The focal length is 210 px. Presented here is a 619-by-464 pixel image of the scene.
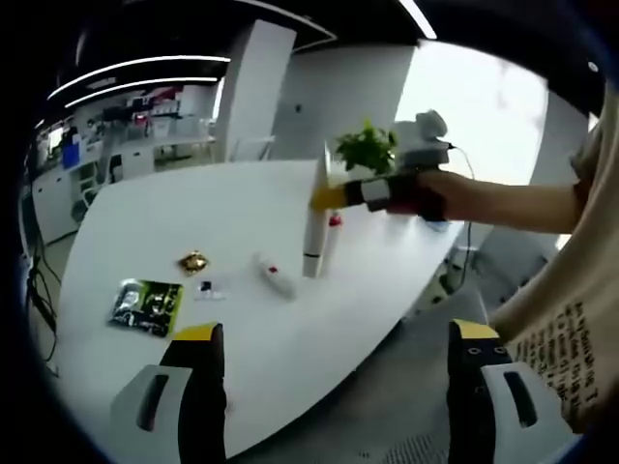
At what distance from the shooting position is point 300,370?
0.250 m

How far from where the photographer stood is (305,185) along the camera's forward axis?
0.960m

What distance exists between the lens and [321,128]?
2.784 meters

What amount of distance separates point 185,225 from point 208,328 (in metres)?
0.510

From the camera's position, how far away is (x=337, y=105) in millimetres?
2511

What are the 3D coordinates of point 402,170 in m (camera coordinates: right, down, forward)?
(0.088, -0.080, 0.225)

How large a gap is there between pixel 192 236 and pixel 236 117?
254.2 cm

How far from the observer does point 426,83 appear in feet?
5.604

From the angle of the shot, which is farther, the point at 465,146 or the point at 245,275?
the point at 465,146

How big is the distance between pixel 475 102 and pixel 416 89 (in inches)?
29.08

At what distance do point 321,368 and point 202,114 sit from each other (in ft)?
21.585

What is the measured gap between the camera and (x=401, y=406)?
20.1 cm

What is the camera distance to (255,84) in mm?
2052

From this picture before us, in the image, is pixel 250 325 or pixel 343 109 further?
pixel 343 109

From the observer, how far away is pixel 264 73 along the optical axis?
2.015m

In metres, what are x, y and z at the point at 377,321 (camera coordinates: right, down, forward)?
(0.092, 0.160, 0.362)

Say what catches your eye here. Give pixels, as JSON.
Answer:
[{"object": "table", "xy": [145, 222]}]

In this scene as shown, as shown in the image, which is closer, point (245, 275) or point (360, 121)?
point (245, 275)
